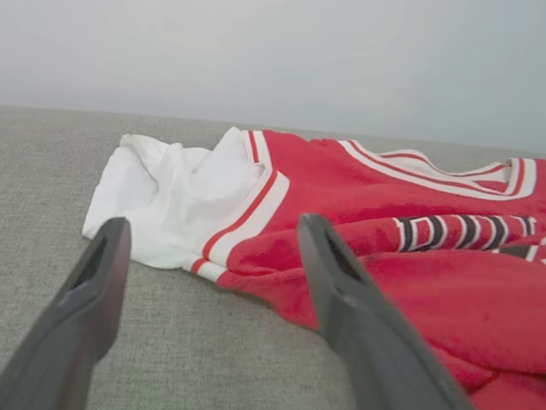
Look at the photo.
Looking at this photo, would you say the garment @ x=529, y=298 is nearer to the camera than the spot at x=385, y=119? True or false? True.
